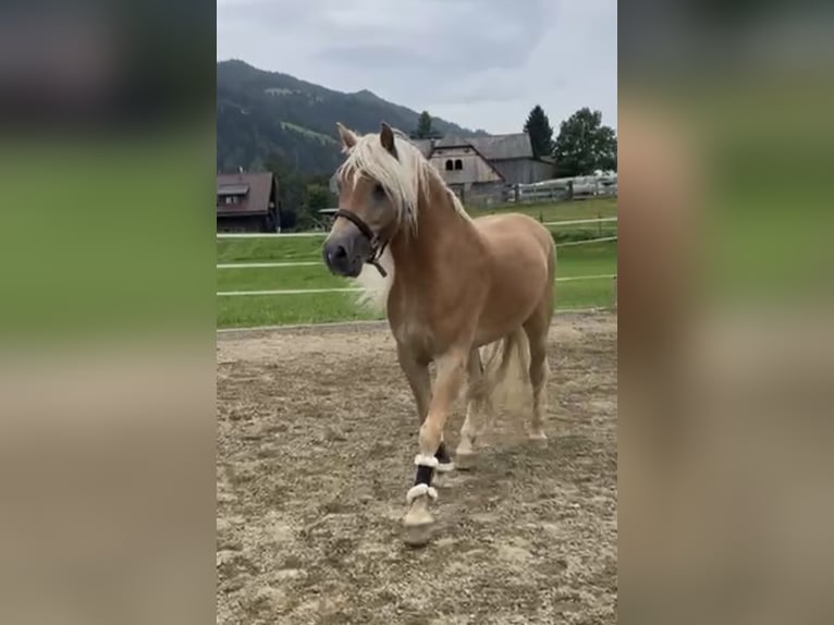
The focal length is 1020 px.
What distance separates the horse at pixel (x=443, y=295) from the camera, in m?
4.75
